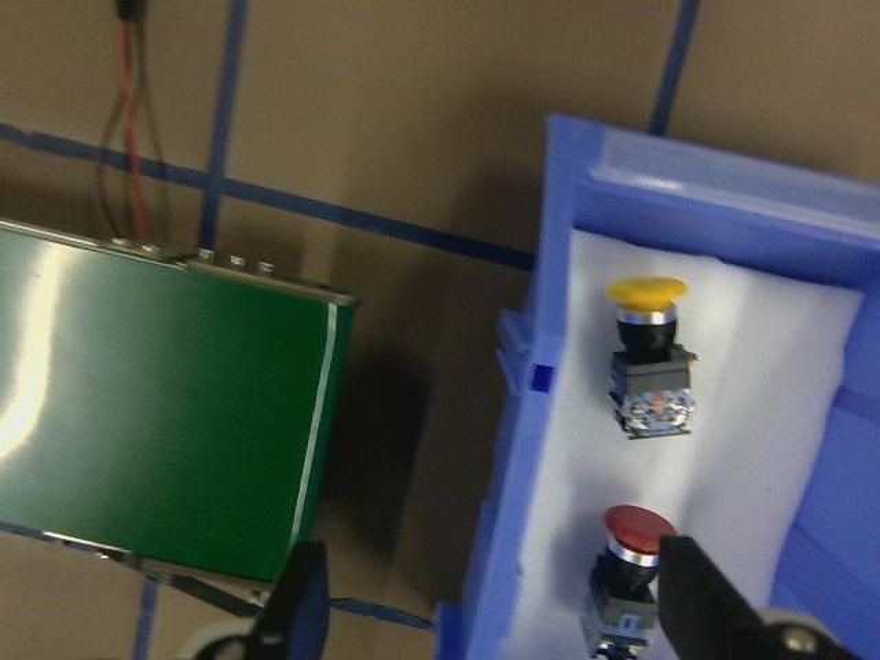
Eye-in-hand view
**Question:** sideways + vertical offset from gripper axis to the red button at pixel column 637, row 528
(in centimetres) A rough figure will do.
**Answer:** 9 cm to the right, then 6 cm down

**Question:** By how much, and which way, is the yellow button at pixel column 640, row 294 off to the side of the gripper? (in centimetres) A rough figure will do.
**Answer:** 9 cm to the right

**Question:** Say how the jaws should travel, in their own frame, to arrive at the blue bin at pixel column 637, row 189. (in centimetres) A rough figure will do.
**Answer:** 8 cm to the right, then 11 cm up, then 16 cm forward

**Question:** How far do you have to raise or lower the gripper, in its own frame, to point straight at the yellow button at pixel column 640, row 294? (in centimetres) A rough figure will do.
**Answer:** 6 cm up

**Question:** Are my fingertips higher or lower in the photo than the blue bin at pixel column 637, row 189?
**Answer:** lower

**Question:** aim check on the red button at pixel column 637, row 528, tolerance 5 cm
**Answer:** no

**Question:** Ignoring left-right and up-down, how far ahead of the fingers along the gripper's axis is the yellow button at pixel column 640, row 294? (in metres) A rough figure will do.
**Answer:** approx. 0.17 m

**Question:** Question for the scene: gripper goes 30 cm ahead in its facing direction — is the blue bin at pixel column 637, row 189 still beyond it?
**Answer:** no

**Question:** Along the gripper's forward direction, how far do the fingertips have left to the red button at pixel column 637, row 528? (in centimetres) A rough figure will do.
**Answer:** approx. 17 cm

